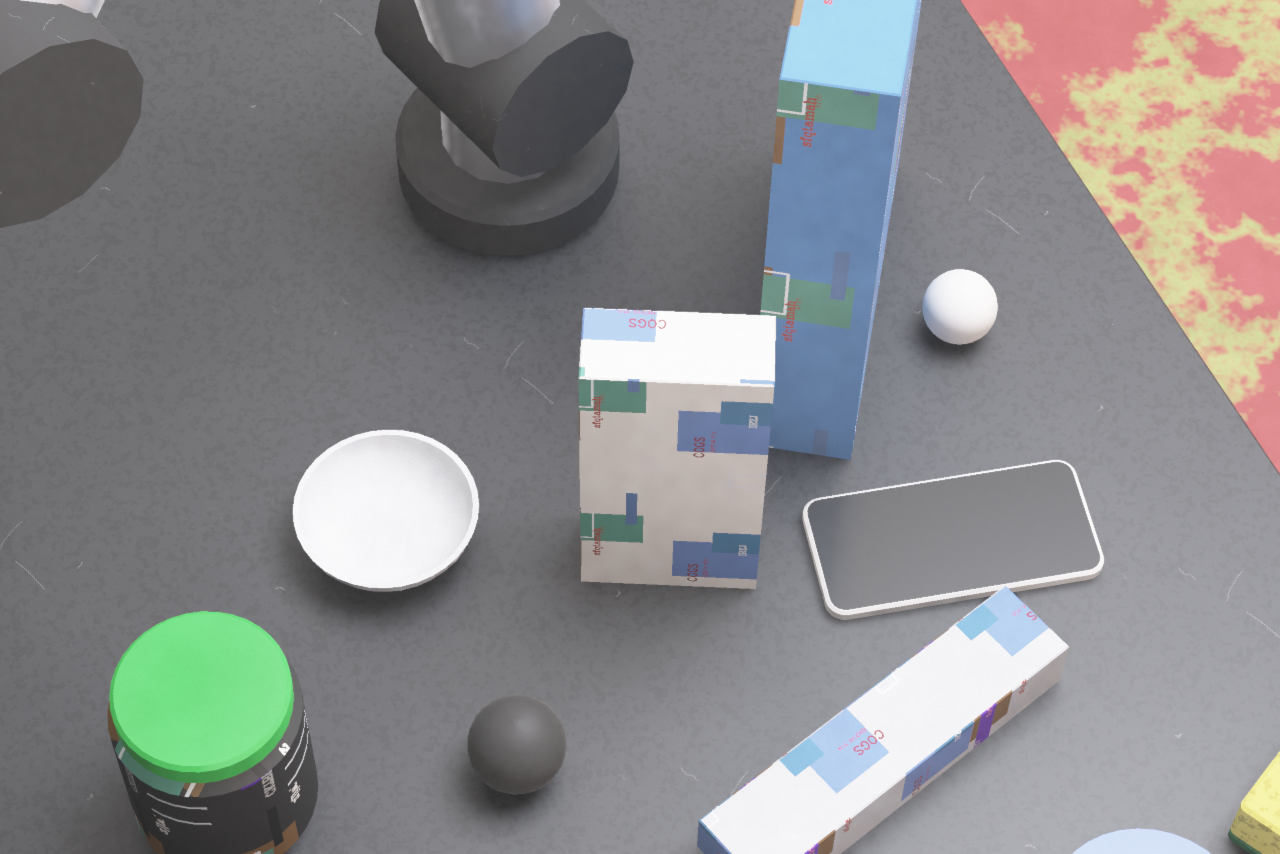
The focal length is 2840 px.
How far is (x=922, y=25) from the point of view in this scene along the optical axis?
5.404ft

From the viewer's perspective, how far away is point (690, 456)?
1337 mm

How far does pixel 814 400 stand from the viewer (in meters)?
1.442

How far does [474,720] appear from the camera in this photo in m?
1.359

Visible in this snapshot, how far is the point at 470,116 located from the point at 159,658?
34.3 cm

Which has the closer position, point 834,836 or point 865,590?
point 834,836

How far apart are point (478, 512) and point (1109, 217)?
4.315ft

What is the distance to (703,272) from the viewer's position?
1.548m

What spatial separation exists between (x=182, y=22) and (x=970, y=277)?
19.16 inches

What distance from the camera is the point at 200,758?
1.261 meters

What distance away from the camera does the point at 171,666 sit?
4.220 feet

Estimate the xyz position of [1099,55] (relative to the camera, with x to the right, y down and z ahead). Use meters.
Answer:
(0.446, -0.360, 2.755)

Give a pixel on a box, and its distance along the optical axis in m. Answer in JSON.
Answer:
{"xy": [673, 445], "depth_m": 1.330}

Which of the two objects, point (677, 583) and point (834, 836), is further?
point (677, 583)

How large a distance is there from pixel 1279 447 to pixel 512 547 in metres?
1.232

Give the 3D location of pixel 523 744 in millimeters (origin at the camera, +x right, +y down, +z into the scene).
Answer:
(-55, 150, 1340)

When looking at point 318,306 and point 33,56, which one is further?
point 318,306

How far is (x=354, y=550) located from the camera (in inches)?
56.88
